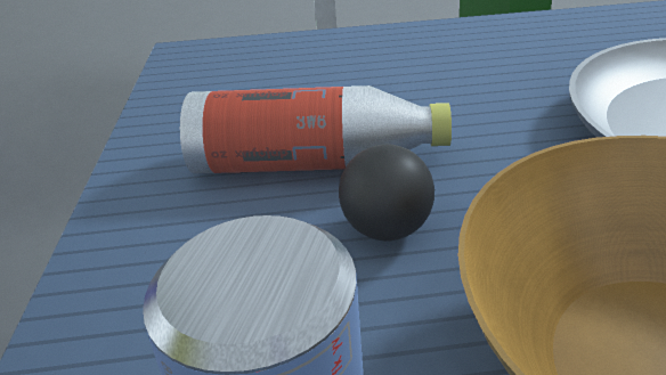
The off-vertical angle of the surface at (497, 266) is 35°.
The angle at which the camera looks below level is 35°.
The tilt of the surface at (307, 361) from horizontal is 90°.
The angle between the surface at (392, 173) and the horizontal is 34°.
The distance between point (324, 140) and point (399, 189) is 8.6 centimeters.
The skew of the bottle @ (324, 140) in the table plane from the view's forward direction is 84°.
